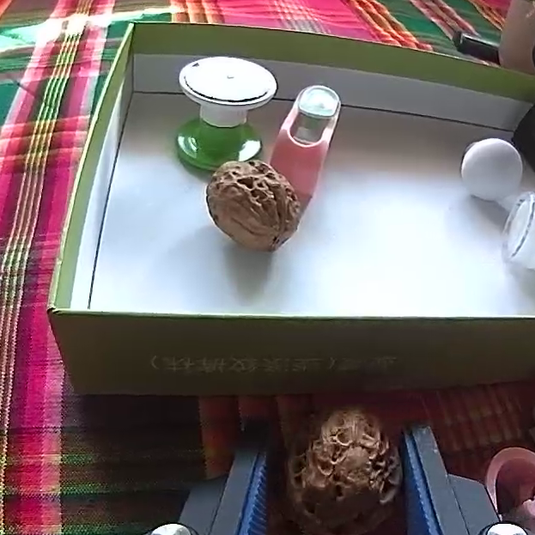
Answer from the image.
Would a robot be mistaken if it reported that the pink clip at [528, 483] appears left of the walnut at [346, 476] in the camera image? yes
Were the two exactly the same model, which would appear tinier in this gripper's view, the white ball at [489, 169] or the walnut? the white ball
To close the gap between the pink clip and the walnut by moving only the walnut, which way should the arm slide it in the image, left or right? right
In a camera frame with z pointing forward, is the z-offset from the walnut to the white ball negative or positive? positive
